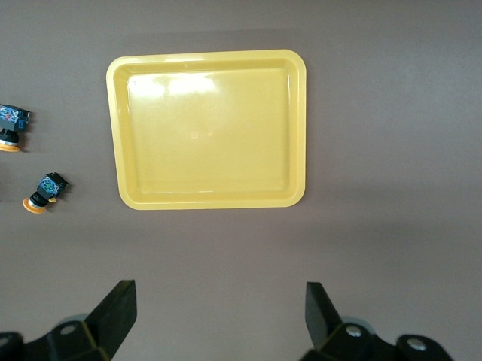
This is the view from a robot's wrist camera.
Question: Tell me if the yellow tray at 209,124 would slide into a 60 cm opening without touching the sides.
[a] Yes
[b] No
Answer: [a]

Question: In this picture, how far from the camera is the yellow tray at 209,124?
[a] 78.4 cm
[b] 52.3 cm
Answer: [b]

